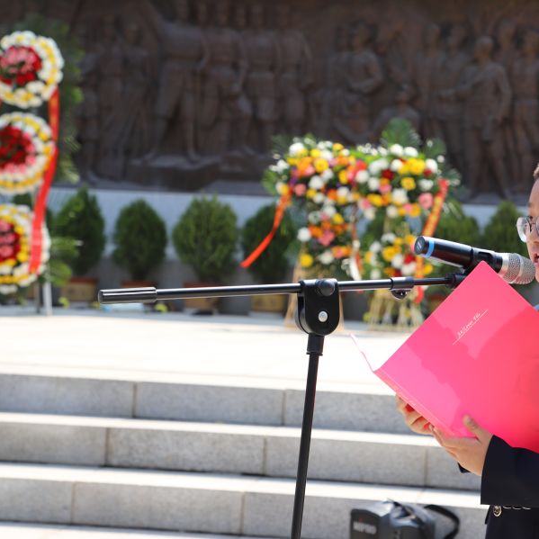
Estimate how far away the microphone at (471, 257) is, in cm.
196.3
